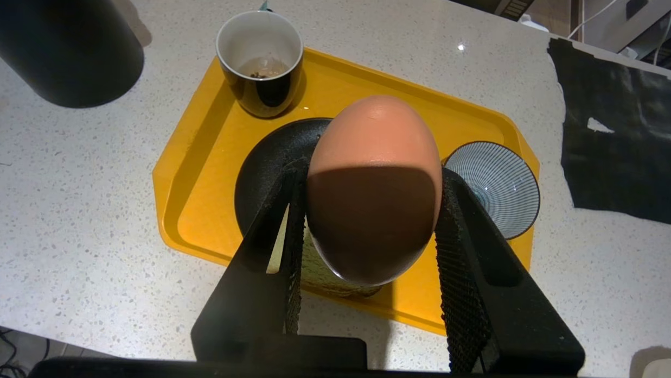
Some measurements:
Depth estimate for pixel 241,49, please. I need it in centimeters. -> 38.8
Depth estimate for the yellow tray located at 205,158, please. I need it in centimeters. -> 40.6
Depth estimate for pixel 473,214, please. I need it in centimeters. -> 9.8
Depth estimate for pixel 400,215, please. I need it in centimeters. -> 10.4
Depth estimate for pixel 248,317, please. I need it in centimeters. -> 7.0
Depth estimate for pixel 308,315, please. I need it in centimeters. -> 35.6
